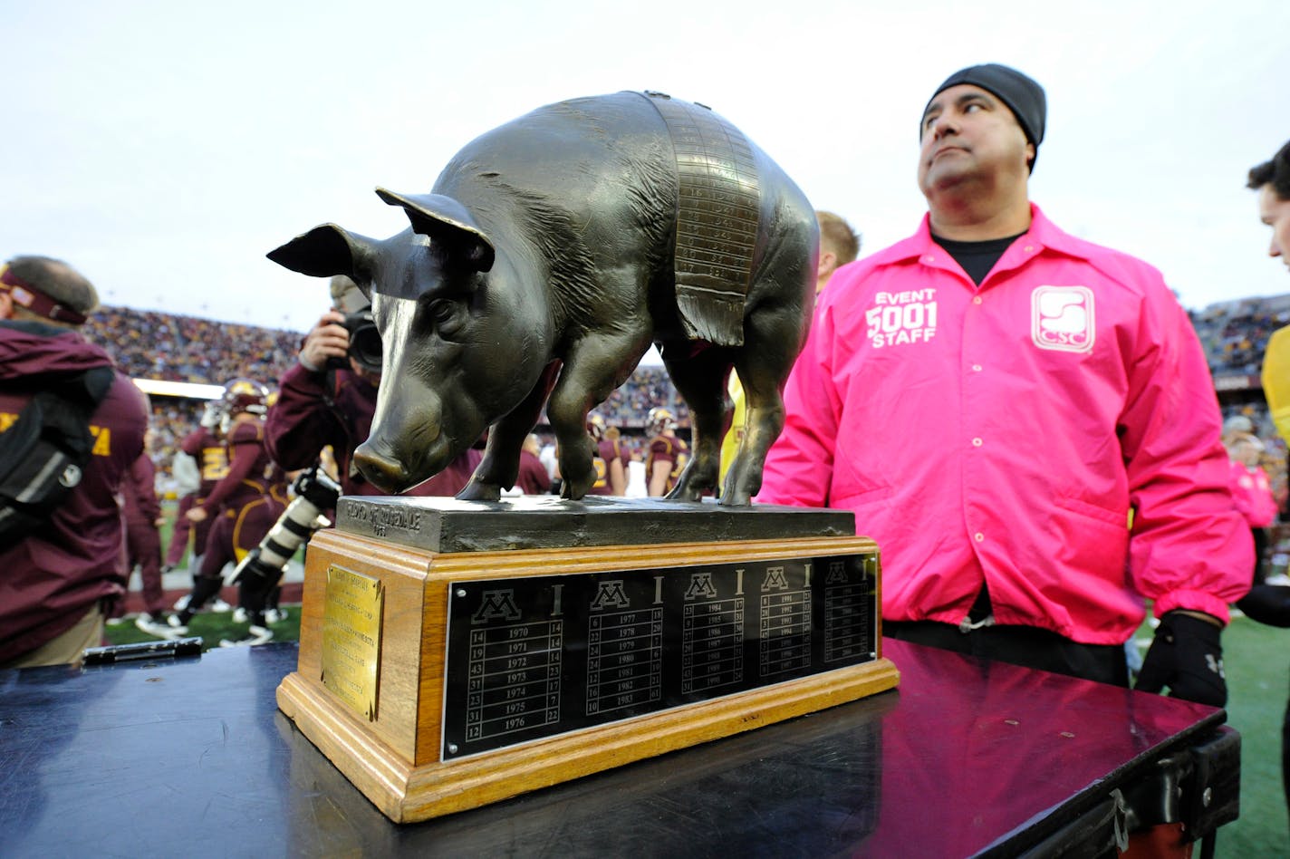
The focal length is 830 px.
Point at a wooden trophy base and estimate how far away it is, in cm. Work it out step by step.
Pixel: (562, 648)
Edge pixels: (277, 689), (876, 622)
Size in the image = sqrt((876 - 277)^2 + (689 - 622)^2) = 603 px
Actual size: about 56.5 cm
Depth = focal length * actual size / size in the image = 830 * 56.5 / 603 = 77.8 cm
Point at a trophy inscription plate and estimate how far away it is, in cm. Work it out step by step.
Pixel: (642, 640)
Edge pixels: (445, 679), (875, 602)
Size in the image = sqrt((875 - 445)^2 + (679 - 602)^2) = 437 px
Actual size: about 42.5 cm
Depth = focal length * actual size / size in the image = 830 * 42.5 / 437 = 80.7 cm
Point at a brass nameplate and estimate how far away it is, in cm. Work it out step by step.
Pixel: (352, 637)
Edge pixels: (349, 570), (356, 712)
Size in the image = sqrt((356 - 349)^2 + (712 - 570)^2) = 142 px
Actual size: about 13.3 cm
Depth = focal length * actual size / size in the image = 830 * 13.3 / 142 = 77.7 cm
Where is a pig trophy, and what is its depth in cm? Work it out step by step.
Pixel: (582, 289)
Edge pixels: (385, 343), (814, 227)
Size in the image = sqrt((814 - 385)^2 + (343 - 227)^2) = 444 px
Actual size: about 45.4 cm
Depth = focal length * actual size / size in the image = 830 * 45.4 / 444 = 84.9 cm
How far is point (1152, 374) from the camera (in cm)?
124.2
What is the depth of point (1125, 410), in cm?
128.3
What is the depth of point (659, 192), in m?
0.877
